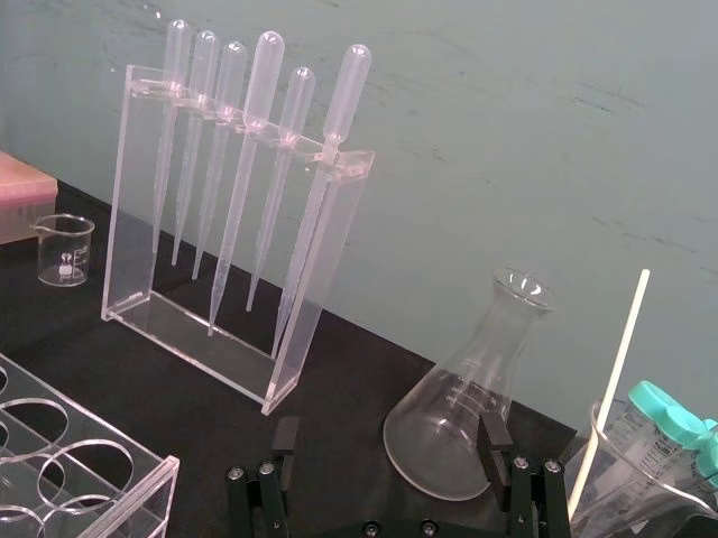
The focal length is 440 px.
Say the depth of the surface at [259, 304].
0.432 meters.

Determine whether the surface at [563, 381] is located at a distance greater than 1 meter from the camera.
Nope.

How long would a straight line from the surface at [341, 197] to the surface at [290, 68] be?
0.484 meters.

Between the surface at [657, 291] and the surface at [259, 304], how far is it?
0.507 meters.

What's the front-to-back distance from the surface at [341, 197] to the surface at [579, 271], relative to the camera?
0.331 meters.

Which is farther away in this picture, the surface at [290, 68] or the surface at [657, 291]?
The surface at [290, 68].

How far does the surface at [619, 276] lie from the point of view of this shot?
0.583 meters.

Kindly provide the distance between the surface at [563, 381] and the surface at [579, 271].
0.172 meters.

